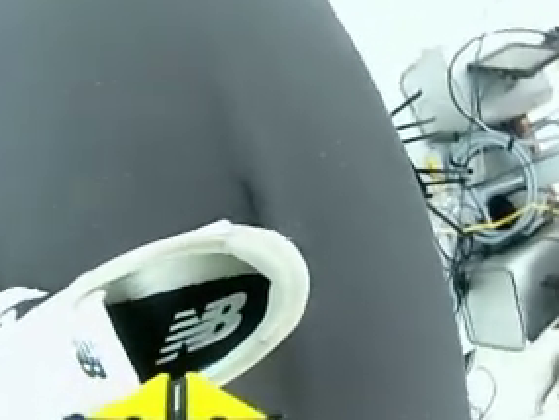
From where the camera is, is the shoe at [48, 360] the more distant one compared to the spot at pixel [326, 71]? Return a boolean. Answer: False
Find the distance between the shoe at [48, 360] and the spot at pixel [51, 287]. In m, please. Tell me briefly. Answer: The straight-line distance between the shoe at [48, 360] and the spot at pixel [51, 287] is 0.11m.
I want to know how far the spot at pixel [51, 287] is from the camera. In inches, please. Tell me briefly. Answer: The spot at pixel [51, 287] lies at roughly 10in from the camera.
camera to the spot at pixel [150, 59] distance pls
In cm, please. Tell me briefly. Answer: Seen from the camera, the spot at pixel [150, 59] lies at a depth of 30cm.
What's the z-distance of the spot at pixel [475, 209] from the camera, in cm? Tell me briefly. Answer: In camera coordinates, the spot at pixel [475, 209] has a depth of 105cm.
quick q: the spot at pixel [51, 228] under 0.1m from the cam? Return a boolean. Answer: False
